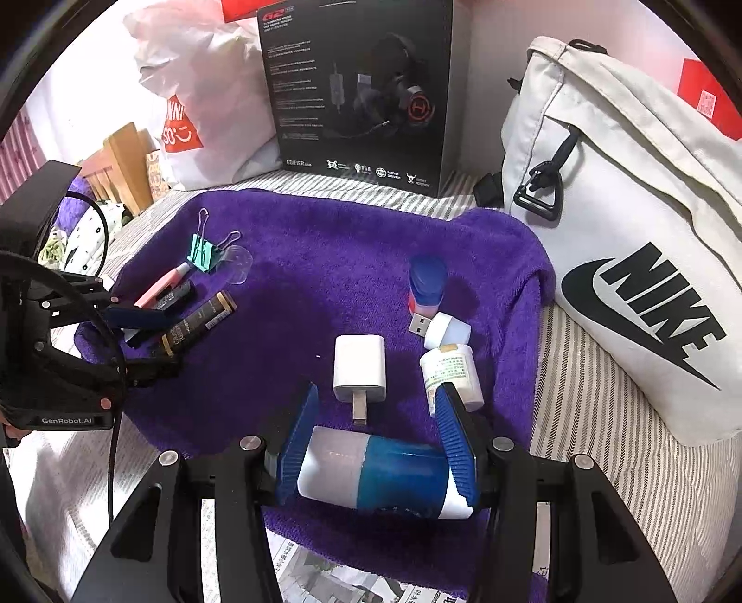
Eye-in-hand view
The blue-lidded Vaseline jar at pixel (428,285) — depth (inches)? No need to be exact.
around 6 in
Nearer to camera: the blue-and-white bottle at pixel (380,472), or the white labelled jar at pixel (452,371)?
the blue-and-white bottle
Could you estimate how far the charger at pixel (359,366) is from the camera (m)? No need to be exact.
around 0.14 m
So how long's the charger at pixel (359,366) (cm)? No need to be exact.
around 5 cm
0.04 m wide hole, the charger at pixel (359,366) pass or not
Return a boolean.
true
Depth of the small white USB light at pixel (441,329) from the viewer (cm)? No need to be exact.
around 15 cm
